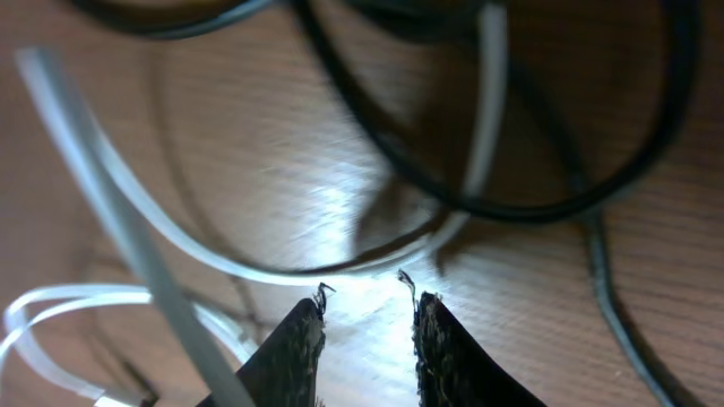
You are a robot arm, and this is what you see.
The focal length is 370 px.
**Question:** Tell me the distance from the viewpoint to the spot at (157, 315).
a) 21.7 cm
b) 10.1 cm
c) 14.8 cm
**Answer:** c)

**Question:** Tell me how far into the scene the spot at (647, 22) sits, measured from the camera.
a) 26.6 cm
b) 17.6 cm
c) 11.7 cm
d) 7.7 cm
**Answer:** d)

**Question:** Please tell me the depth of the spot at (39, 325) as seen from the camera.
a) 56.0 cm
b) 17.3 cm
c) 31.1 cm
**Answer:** b)

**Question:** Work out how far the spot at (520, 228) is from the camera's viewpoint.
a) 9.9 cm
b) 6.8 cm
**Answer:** a)

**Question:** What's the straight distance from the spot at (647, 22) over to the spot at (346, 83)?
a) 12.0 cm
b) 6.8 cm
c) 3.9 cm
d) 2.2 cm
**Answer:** b)

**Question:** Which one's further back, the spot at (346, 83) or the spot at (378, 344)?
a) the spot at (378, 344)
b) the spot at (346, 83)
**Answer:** a)

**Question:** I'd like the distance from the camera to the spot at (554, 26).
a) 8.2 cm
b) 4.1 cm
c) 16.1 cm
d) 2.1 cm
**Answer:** a)

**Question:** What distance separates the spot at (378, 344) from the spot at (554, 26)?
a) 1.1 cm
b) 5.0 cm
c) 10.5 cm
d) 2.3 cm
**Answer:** c)

